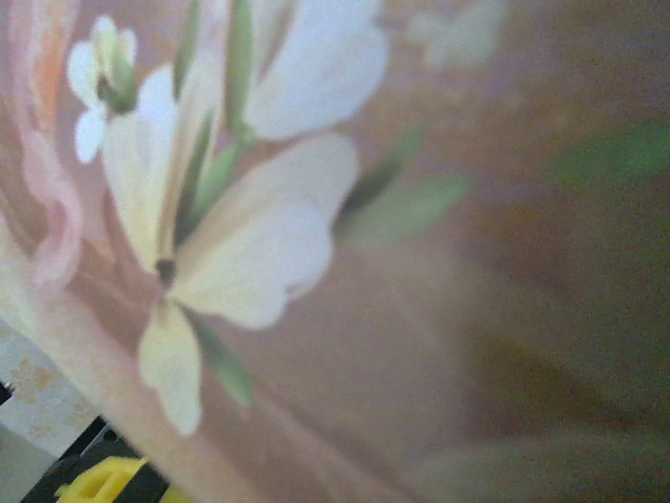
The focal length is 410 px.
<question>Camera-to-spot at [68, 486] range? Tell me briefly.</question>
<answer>That's 139 mm.</answer>
